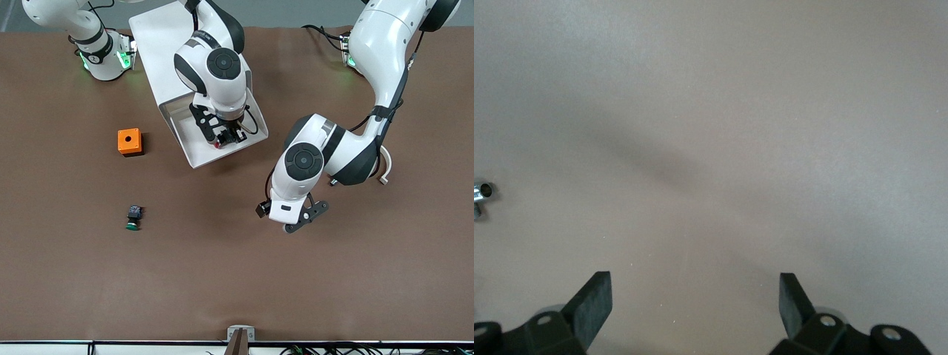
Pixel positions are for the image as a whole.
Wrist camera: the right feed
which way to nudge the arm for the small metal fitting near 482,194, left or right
left
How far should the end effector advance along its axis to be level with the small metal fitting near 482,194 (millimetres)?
approx. 125 mm
